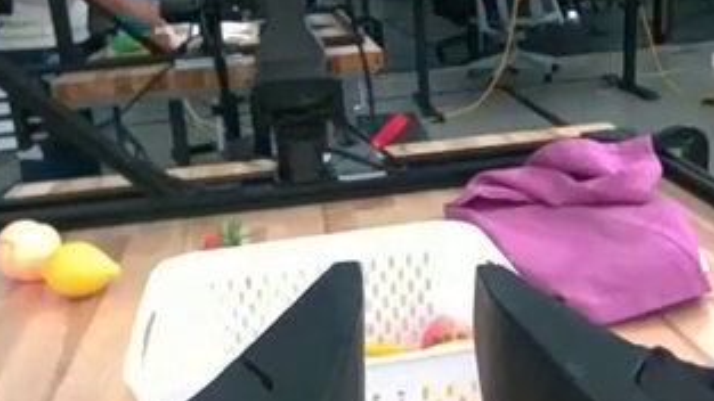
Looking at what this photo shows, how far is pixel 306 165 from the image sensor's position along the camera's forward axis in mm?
781

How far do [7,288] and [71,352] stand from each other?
5.84 inches

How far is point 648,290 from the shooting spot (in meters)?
0.504

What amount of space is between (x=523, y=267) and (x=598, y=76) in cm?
432.6

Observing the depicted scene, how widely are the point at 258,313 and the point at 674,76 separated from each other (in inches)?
180.67

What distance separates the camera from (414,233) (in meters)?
0.463

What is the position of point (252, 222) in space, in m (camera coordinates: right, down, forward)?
(-0.103, 0.021, 0.740)

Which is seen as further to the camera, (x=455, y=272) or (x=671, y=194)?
(x=671, y=194)

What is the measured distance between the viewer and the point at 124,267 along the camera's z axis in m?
0.657

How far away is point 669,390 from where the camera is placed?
7.0 cm

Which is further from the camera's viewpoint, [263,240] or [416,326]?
[263,240]

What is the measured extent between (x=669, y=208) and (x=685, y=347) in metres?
0.170

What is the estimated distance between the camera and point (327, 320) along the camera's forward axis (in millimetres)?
85

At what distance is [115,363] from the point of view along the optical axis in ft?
1.662

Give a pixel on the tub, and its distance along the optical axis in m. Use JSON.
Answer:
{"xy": [418, 320], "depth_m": 0.475}

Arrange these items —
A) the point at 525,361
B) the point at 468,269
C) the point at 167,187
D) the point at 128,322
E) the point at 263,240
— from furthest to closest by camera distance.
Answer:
1. the point at 167,187
2. the point at 263,240
3. the point at 128,322
4. the point at 468,269
5. the point at 525,361

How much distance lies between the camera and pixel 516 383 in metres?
0.092

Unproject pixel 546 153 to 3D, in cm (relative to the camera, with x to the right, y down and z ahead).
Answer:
(18.3, -4.6, 71.6)
